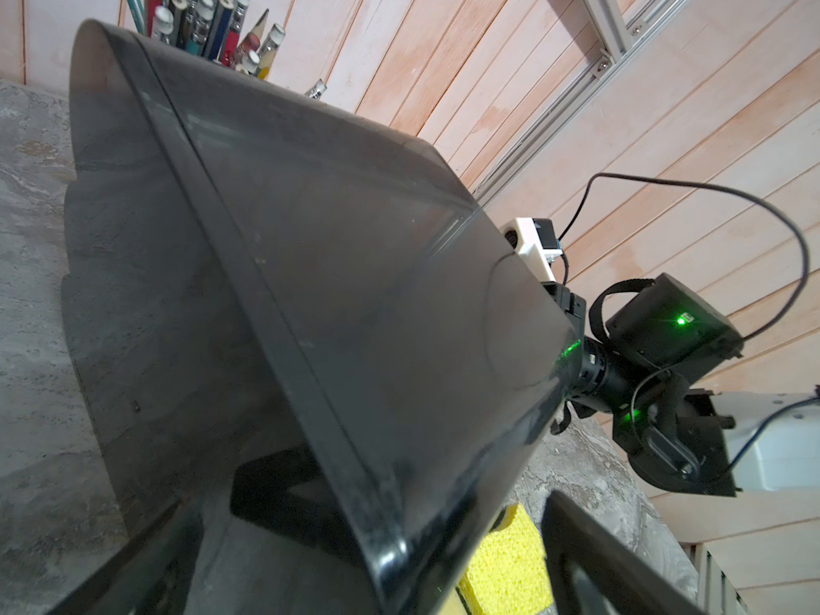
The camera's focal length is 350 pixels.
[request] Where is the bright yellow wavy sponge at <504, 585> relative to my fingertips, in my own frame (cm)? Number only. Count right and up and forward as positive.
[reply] (10.8, -22.0, 9.3)
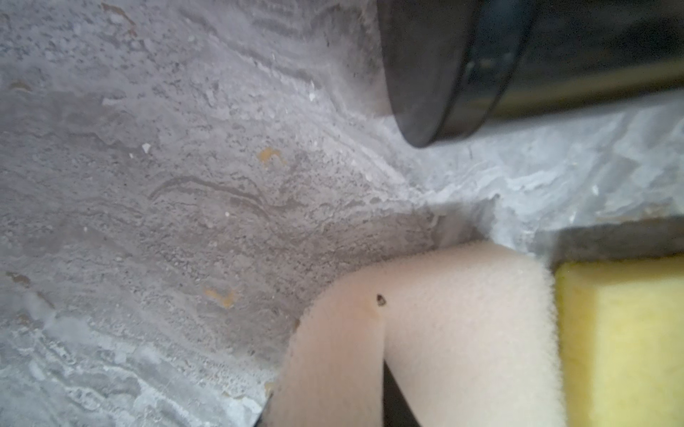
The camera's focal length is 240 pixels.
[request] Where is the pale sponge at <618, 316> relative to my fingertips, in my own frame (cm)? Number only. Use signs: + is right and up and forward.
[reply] (9.0, 2.8, -0.7)
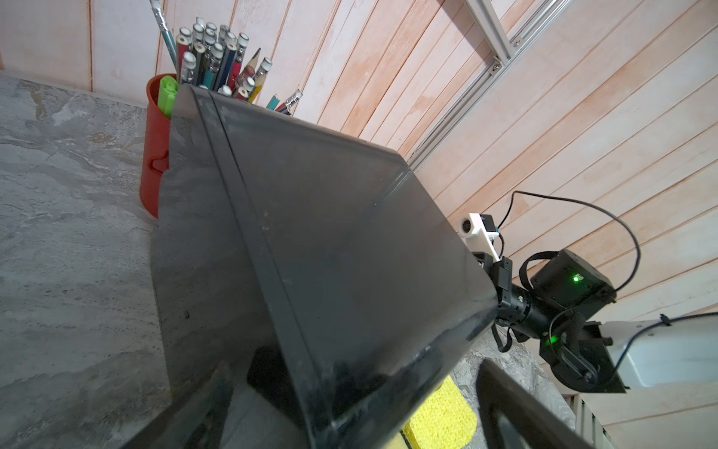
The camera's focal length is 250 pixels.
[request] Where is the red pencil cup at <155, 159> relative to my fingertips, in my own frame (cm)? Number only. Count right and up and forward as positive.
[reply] (-17.1, 4.0, 15.8)
